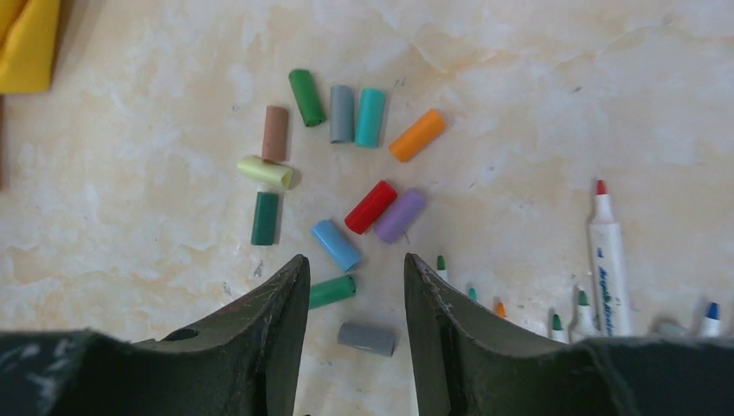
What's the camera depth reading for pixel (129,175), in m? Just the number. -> 0.245
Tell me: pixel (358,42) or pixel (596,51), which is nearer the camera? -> pixel (596,51)
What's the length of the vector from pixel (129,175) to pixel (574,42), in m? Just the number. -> 0.272
